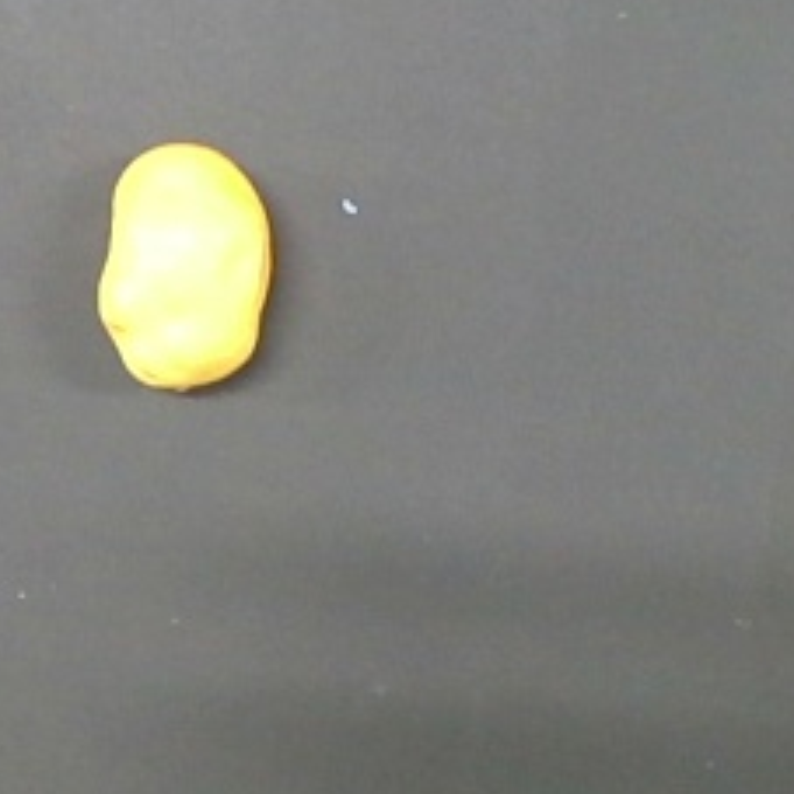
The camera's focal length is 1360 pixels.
(1) Let's figure out how wide the potato at (x=190, y=243) is.
(A) 59 mm (B) 31 mm (C) 16 mm
Solution: A
(2) What size is the potato at (x=190, y=243) along its longest edge?
(A) 61 mm (B) 40 mm (C) 92 mm
Solution: C
(3) Tell me the distance from the viewpoint to the potato at (x=190, y=243).
(A) 733 mm (B) 504 mm (C) 1551 mm (D) 1066 mm
Solution: B
